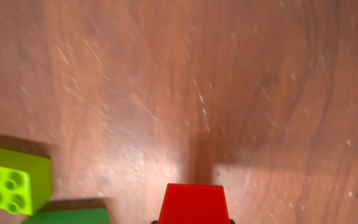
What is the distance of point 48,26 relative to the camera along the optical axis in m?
0.120

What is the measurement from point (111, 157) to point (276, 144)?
0.373 ft

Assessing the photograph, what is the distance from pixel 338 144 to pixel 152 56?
0.131 metres

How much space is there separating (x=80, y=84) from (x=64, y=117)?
25mm

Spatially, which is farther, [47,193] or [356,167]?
[47,193]

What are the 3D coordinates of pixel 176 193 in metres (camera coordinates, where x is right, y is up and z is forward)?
(-0.001, -0.037, 0.087)

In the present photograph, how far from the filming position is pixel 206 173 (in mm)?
126

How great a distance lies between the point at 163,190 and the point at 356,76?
0.141 m

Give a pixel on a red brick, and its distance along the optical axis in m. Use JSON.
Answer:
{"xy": [193, 212], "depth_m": 0.076}

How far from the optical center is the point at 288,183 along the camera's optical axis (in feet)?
0.393

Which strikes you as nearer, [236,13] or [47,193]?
[236,13]

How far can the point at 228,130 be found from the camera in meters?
0.118

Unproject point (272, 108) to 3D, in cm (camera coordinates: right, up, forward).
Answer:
(5.9, 0.2, 11.2)

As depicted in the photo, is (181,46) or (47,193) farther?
(47,193)

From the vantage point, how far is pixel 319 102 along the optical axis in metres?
0.108

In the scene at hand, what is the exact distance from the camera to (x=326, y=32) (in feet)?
0.330

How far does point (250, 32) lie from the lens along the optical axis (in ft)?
0.349

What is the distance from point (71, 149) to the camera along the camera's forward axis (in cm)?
13.5
